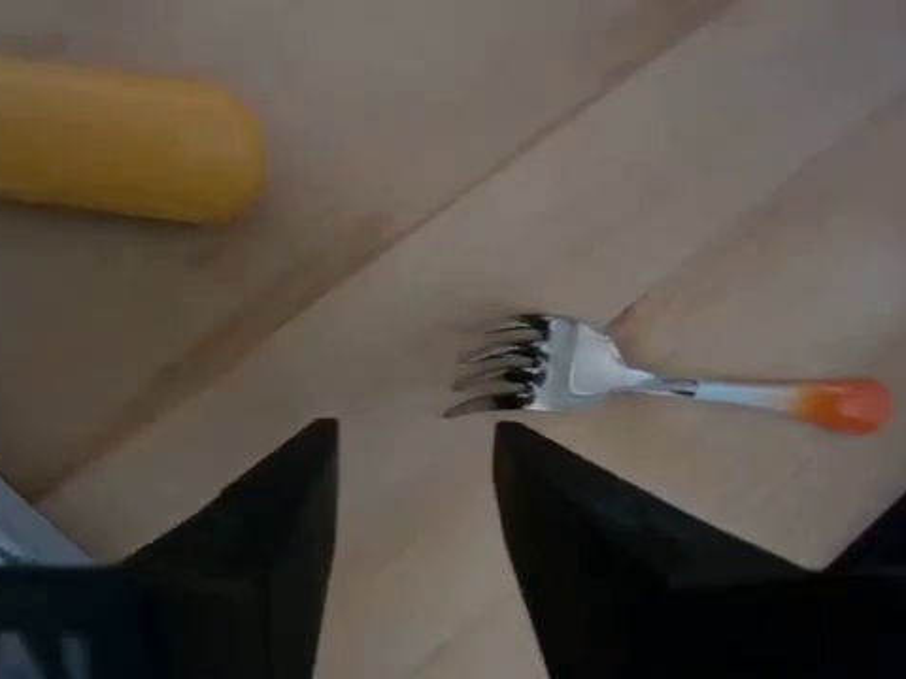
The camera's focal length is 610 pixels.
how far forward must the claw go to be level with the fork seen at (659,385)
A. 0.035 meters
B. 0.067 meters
B. 0.067 meters
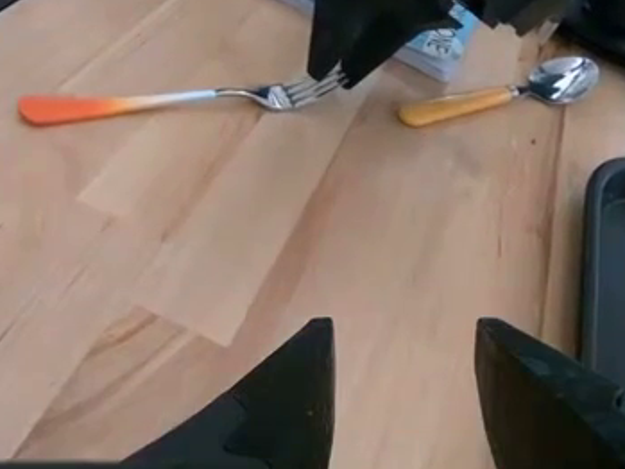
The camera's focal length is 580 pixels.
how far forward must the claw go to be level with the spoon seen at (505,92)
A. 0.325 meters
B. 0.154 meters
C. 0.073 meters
A. 0.325 meters
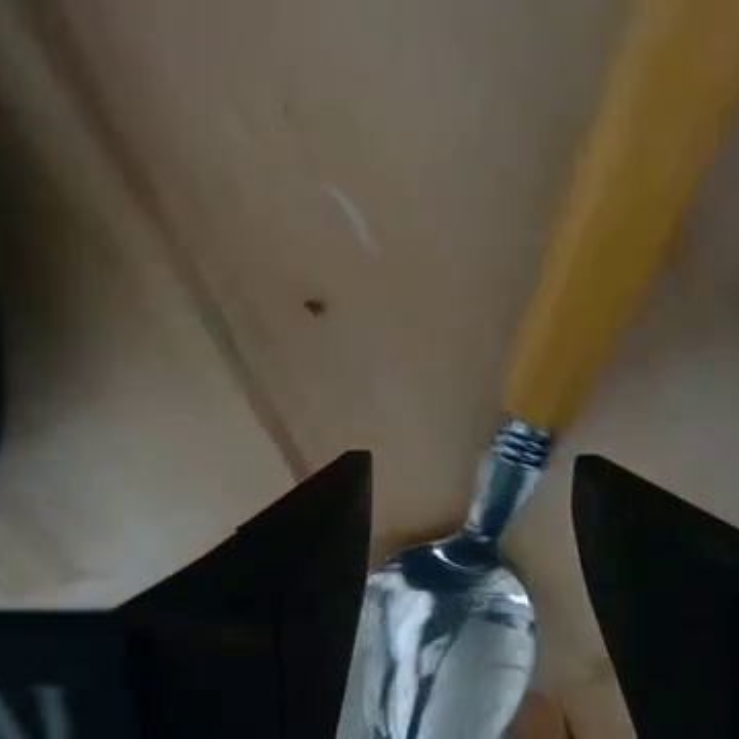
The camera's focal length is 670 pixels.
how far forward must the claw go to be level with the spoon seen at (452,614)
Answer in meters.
0.020 meters
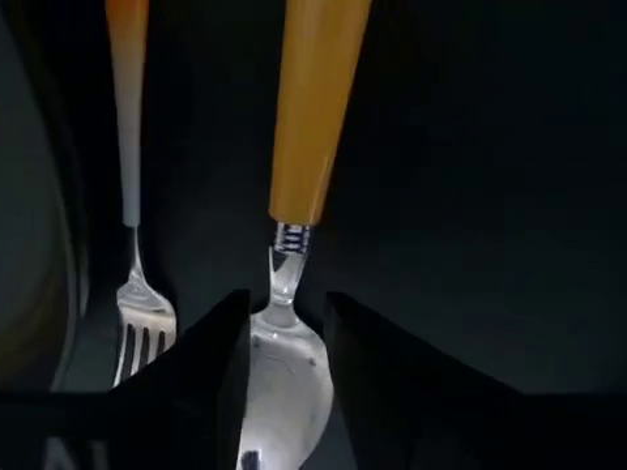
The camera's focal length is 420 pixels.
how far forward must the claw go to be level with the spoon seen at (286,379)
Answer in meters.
0.013 meters
